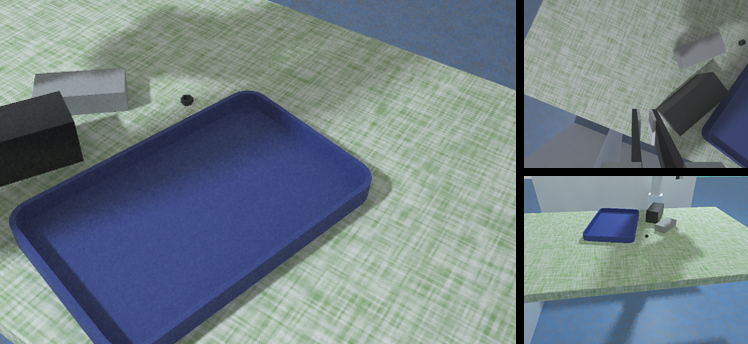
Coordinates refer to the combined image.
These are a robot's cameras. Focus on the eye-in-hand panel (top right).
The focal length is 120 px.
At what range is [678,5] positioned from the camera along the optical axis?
279 mm

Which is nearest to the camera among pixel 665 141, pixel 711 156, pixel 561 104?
pixel 665 141

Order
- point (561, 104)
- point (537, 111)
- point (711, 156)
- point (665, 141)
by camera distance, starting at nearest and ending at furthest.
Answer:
point (665, 141)
point (561, 104)
point (711, 156)
point (537, 111)

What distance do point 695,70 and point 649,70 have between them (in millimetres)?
115

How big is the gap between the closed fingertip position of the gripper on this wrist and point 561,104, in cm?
23.3

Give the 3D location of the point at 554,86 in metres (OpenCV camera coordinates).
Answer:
(-0.182, 0.006, 0.260)

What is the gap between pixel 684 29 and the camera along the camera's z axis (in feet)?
0.92

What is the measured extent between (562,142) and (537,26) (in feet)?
1.99

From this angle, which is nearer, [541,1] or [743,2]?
[743,2]

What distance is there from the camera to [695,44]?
0.25m

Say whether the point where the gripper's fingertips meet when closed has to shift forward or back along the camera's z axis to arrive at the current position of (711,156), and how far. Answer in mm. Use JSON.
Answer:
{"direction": "forward", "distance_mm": 177}

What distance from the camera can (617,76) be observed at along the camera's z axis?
0.27m

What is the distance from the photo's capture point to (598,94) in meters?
0.27

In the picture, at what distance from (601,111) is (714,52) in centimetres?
28.5

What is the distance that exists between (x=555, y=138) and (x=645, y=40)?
71.4 centimetres

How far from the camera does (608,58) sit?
0.27 metres

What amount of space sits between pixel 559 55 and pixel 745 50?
1.465ft

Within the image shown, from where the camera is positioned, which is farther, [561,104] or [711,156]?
[711,156]

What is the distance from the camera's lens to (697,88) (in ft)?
0.74

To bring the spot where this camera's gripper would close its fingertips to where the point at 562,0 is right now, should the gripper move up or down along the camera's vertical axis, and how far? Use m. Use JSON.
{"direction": "up", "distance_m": 0.221}

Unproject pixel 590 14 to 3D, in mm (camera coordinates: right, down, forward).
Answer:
(-104, -158, 266)

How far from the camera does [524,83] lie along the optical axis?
0.26m

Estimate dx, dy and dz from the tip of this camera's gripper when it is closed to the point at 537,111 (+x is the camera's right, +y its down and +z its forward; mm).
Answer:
(-741, 168, 758)

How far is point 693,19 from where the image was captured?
0.28m

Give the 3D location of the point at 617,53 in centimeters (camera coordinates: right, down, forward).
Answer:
(-4.4, -7.0, 27.0)

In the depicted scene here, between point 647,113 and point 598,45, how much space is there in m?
0.19
